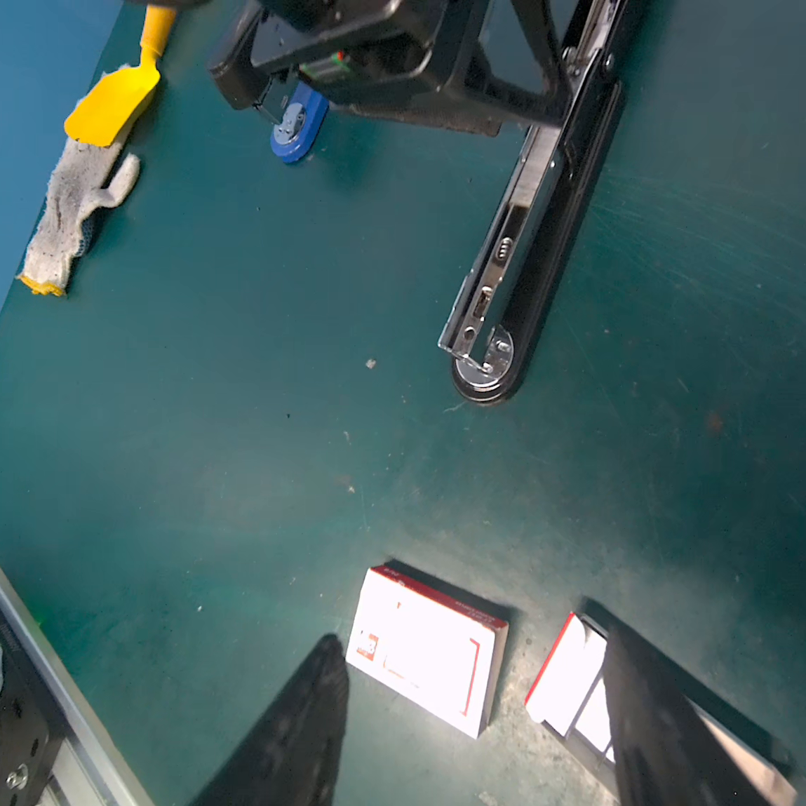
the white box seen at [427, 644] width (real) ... 4.3 cm
